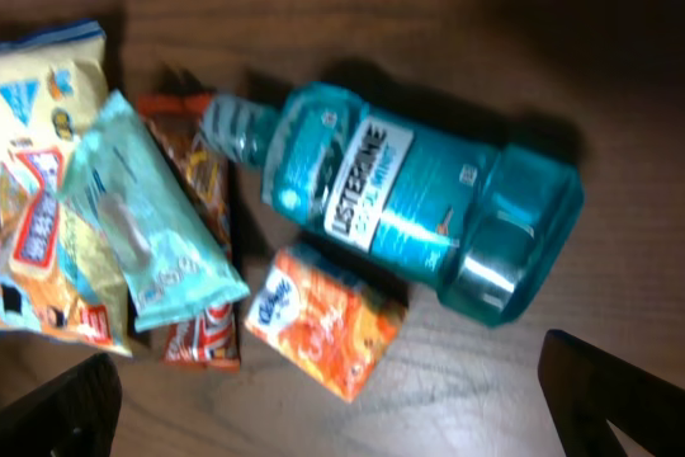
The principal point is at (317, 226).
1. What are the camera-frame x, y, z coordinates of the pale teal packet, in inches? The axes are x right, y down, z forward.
(-3.5, -0.2, 8.5)
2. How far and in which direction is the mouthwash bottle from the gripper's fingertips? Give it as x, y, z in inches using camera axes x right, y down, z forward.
(1.4, -1.8, 3.2)
